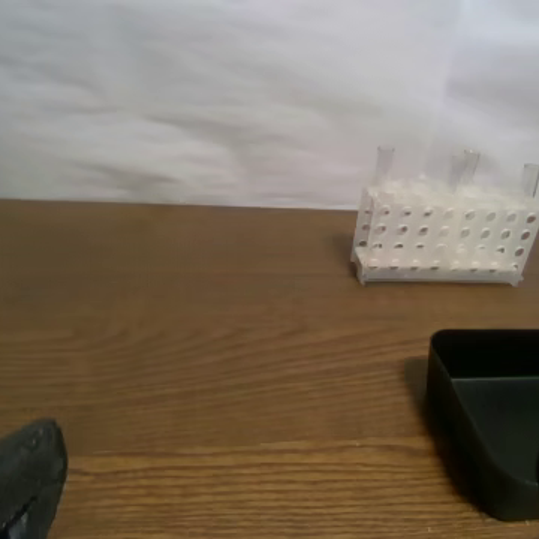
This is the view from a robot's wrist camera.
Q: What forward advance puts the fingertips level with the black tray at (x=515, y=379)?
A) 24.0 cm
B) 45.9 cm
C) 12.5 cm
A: A
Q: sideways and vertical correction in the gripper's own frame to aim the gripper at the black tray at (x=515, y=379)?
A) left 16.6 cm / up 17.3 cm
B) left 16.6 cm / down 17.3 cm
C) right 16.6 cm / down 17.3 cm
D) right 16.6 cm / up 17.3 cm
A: C
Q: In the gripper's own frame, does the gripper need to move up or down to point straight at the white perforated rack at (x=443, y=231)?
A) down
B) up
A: A
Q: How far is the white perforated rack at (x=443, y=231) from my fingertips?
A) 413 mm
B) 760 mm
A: A
